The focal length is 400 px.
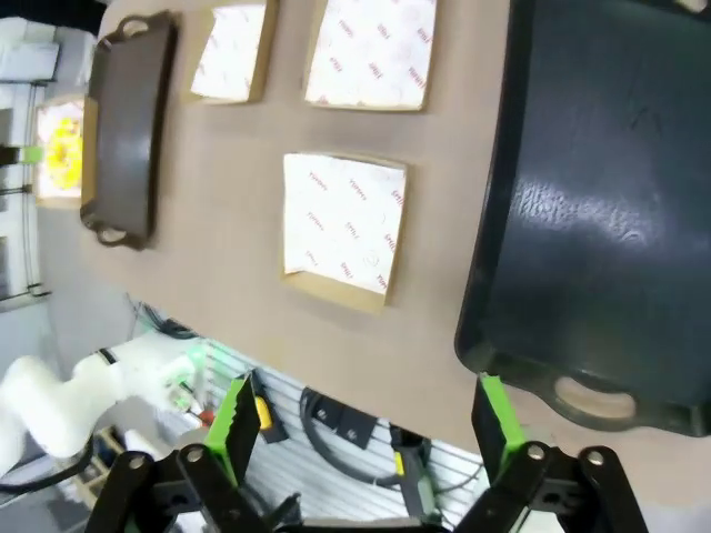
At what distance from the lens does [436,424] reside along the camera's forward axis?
0.406 meters

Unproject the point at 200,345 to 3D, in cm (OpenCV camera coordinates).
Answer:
(-33.3, 14.5, 78.4)

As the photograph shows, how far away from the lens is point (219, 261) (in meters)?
0.513

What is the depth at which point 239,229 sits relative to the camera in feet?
1.595

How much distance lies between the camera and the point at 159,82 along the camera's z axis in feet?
1.652

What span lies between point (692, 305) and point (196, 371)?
850mm

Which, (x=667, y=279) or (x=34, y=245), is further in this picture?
(x=34, y=245)

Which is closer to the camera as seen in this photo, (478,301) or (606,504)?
(606,504)

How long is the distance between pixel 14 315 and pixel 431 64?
154.21 inches

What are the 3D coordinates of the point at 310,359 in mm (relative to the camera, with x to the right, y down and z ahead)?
(-60, 99, 469)

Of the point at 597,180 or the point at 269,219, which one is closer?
the point at 597,180

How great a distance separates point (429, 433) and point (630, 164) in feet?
1.092

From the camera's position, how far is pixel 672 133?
0.247 m

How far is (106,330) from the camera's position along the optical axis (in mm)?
2352

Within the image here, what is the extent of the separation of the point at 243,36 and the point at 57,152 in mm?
291

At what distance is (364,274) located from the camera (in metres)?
0.413

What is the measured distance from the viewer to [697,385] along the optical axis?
26.8cm

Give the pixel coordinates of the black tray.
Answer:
(622, 189)
